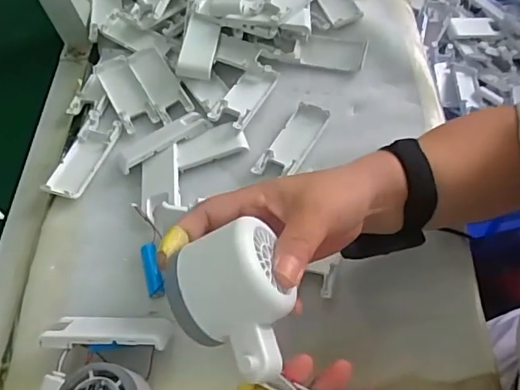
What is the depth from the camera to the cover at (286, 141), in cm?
52.9
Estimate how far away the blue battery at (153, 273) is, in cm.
45.9
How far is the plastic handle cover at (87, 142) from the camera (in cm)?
54.4
